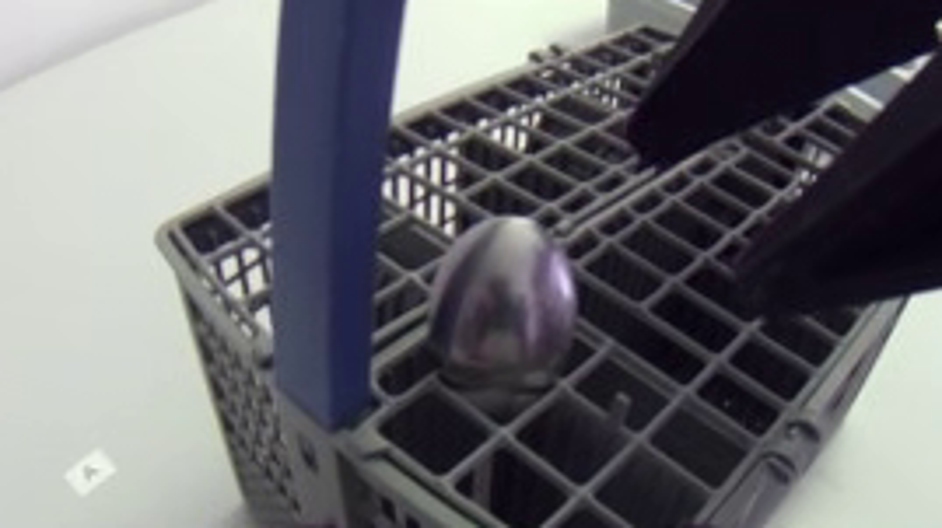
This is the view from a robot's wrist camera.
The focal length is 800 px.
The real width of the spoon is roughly twenty-eight millimetres.
